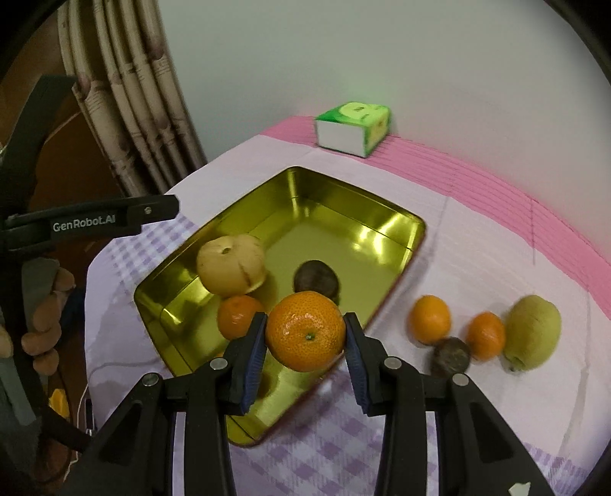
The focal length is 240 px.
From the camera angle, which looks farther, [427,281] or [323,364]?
[427,281]

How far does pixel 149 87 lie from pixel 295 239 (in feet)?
3.277

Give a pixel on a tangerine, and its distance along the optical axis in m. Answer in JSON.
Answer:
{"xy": [305, 330], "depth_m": 0.095}

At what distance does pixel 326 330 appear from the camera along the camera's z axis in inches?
3.83

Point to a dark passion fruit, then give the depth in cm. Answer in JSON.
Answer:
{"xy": [316, 280], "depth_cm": 19.2}

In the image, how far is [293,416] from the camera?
15.2 cm

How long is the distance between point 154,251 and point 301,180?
219 millimetres

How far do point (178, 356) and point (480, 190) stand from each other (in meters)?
0.450

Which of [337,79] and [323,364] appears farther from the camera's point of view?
[337,79]

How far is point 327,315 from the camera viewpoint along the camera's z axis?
0.101 m

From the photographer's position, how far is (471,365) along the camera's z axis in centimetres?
15.1

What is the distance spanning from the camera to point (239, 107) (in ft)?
2.039

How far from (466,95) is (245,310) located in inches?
17.69

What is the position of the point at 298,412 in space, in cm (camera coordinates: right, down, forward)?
(-0.4, 11.8, 15.4)

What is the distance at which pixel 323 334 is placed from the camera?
96 millimetres

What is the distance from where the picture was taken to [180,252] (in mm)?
208

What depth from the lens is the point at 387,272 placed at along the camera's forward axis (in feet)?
0.728

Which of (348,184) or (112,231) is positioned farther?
(348,184)

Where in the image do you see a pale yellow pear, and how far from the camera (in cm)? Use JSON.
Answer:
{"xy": [231, 268], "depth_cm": 18.7}

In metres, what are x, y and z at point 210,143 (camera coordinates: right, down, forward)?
(-0.415, -0.513, 0.895)

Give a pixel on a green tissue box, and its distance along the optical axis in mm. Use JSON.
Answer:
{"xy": [352, 128], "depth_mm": 324}

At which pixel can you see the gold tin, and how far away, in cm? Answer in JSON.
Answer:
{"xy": [343, 213], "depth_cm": 27.1}

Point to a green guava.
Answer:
(532, 335)
